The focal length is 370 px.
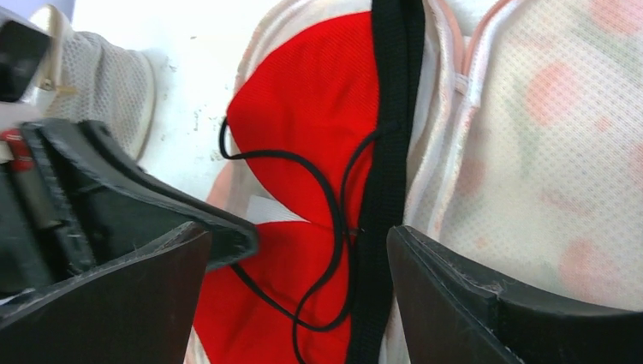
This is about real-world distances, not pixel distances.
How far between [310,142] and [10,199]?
159 millimetres

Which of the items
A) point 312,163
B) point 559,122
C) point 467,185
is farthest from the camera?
point 312,163

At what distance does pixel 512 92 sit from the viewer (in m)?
0.19

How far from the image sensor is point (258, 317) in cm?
23.8

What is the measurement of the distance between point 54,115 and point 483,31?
367 mm

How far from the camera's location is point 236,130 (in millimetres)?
264

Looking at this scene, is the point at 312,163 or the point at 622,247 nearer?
the point at 622,247

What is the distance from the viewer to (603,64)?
0.568ft

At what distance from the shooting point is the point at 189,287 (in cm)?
12.1

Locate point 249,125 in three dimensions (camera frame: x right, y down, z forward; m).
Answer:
(-0.050, -0.039, 0.258)

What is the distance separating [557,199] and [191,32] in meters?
0.37

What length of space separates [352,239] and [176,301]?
0.12 meters

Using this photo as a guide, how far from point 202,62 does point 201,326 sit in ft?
0.82

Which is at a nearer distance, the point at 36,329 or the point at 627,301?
the point at 36,329

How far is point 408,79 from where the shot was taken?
0.19 metres

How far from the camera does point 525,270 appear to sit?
0.593ft

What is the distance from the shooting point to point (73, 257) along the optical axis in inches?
6.90

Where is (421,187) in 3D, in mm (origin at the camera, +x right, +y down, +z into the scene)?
(54, 3, 205)

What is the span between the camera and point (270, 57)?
25.4 cm

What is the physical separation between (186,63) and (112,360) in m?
0.37

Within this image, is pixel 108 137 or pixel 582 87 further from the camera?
pixel 108 137

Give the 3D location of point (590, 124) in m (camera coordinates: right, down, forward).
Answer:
(0.122, -0.026, 0.173)

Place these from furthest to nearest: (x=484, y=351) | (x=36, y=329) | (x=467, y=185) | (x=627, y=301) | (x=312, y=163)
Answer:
(x=312, y=163) → (x=467, y=185) → (x=627, y=301) → (x=484, y=351) → (x=36, y=329)
